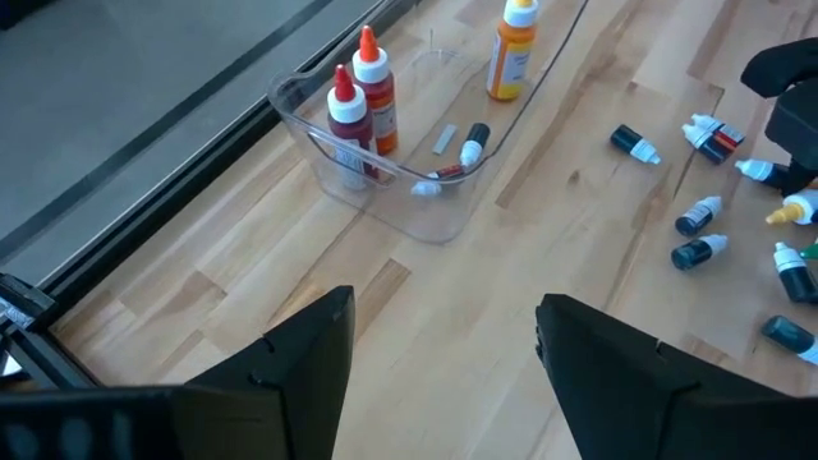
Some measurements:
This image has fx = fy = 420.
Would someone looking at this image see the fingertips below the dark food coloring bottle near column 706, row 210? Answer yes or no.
Yes.

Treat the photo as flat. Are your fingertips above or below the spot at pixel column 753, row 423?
Above.

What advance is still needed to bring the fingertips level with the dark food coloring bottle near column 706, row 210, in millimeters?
242 millimeters.

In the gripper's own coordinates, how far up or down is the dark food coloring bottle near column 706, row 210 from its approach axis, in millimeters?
46 millimeters down.

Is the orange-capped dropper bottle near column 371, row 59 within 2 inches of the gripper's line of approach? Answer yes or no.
No.

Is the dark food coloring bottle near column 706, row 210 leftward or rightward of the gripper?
Right.

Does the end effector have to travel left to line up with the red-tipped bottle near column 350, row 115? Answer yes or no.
Yes.

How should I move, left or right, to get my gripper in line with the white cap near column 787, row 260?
Right.

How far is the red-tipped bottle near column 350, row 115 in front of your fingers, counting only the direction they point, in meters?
0.220 meters.

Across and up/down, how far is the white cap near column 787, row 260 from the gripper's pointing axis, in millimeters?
294 millimeters right, 78 millimeters down.

